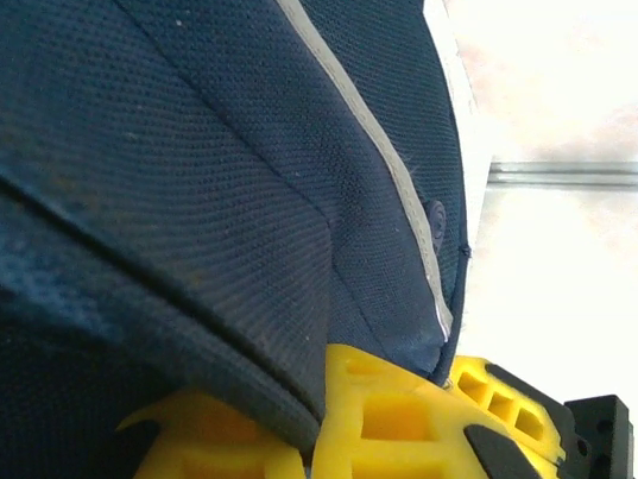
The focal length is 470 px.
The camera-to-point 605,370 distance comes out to 649 mm.
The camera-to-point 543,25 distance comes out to 529 mm.
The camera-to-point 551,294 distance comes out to 722 mm.
